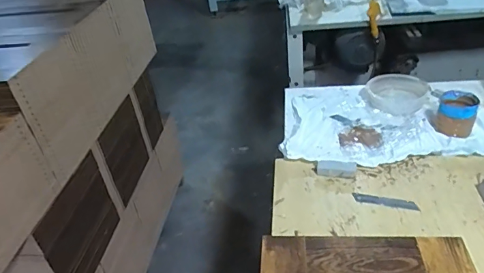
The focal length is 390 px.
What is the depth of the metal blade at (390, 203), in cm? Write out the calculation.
Edge pixels: (353, 197), (418, 206)
True size ≈ 10.5 cm
Size in the image = √((418 − 353)² + (206 − 197)²) = 66 px
Distance from the camera = focal length × true size / size in the image = 390 × 10.5 / 66 = 62.0 cm
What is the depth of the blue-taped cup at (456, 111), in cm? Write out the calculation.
Edge pixels: (462, 91), (450, 136)
True size ≈ 8.9 cm
Size in the image = √((462 − 450)² + (136 − 91)²) = 47 px
Distance from the camera = focal length × true size / size in the image = 390 × 8.9 / 47 = 73.9 cm
